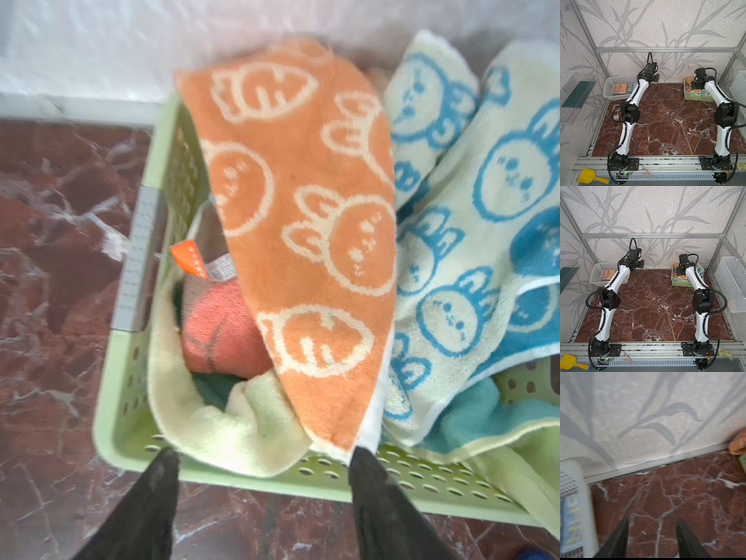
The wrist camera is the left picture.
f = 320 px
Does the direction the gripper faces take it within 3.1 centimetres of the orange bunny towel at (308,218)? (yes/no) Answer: No
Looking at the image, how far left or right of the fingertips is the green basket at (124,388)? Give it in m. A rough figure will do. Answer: Left 0.07 metres
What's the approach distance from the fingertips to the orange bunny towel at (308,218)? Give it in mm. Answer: Around 105 millimetres
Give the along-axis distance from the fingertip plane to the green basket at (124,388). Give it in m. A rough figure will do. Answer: Around 0.07 metres
